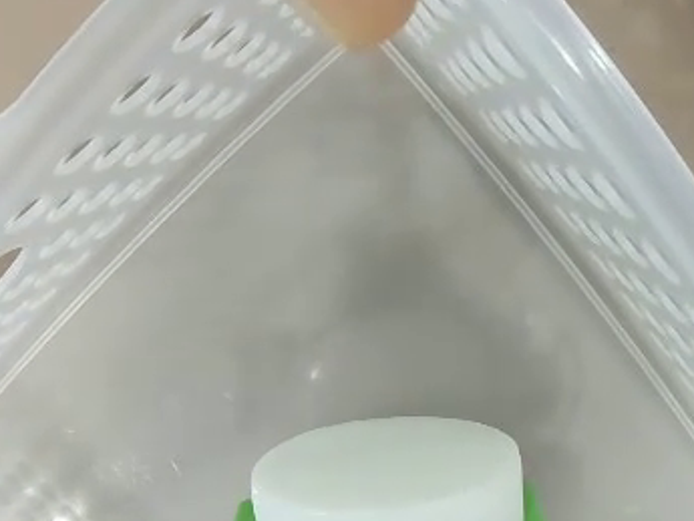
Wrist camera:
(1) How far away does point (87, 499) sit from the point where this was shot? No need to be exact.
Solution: 18 cm.
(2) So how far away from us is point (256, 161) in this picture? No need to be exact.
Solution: 15 cm.
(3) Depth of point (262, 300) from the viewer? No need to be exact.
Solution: 16 cm.
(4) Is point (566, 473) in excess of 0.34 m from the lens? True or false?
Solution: False.
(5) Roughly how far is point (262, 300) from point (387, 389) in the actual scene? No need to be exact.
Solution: 3 cm.
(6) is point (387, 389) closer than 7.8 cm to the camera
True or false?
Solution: False.
